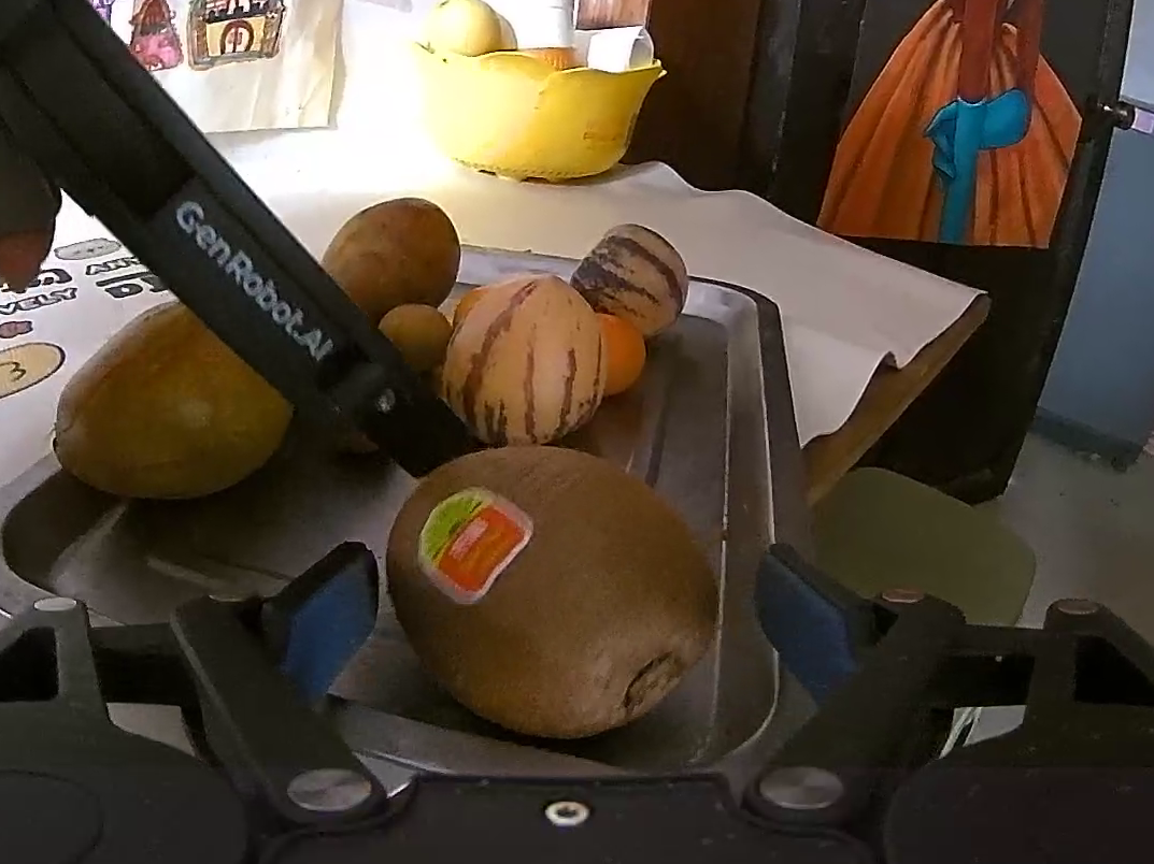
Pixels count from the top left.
Operator: which one's actually smaller, the yellow bowl near column 513, row 116 or the glossy sticker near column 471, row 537?
Robot: glossy sticker
Operator: Which is it for the yellow bowl near column 513, row 116 to reach the glossy sticker: farther from the camera, or closer to it?
Robot: closer
Operator: vertically in the picture, does the yellow bowl near column 513, row 116 go down or up to reach the glossy sticker?
Robot: down
Operator: Which way across the photo must the glossy sticker be dragged so that it reaches the tray near column 710, row 431? Answer right or left.
Robot: right
Operator: Looking at the picture, would you say the tray near column 710, row 431 is left or right of the yellow bowl near column 513, row 116?
Robot: right
Operator: Would a robot that picked up the tray near column 710, row 431 and carried it to the yellow bowl near column 513, row 116 need to move it farther from the camera or closer to the camera?
Robot: farther
